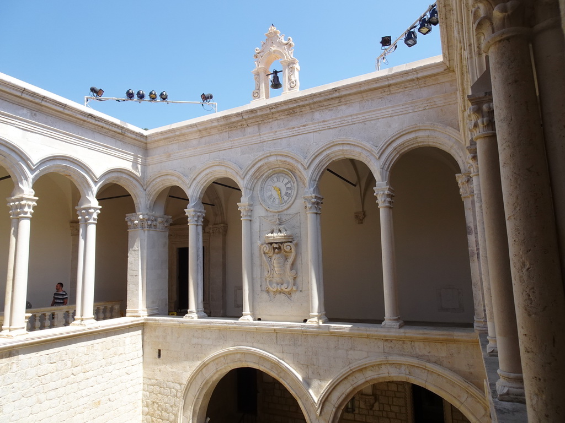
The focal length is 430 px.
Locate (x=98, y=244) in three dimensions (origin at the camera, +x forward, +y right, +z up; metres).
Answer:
(13.59, -5.85, -1.04)

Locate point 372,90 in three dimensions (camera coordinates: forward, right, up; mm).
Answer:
(8016, 1681, 2281)

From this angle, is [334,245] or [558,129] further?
[334,245]

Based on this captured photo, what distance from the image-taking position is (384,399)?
442 inches

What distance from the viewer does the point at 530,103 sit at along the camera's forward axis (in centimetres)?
235

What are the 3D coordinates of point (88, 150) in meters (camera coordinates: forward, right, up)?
(9.42, -4.29, 1.36)

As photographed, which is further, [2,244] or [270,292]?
[2,244]

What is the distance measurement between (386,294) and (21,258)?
6825 mm

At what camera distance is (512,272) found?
2424 mm

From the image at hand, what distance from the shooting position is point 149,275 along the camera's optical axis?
10359 millimetres

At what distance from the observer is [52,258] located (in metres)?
12.1

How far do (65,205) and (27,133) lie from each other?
4.67 m

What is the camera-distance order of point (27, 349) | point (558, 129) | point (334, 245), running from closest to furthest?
point (558, 129), point (27, 349), point (334, 245)

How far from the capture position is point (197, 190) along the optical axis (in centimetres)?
998

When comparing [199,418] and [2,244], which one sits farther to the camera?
[2,244]

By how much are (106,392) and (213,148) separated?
18.8 feet

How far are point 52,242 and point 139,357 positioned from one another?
4.72 meters

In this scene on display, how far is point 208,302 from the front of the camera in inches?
511

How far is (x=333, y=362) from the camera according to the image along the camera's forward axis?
7723mm

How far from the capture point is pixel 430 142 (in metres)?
7.57

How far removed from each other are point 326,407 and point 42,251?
8908mm

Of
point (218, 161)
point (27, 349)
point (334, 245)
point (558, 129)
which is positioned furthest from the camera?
point (334, 245)

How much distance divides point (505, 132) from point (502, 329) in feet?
5.67
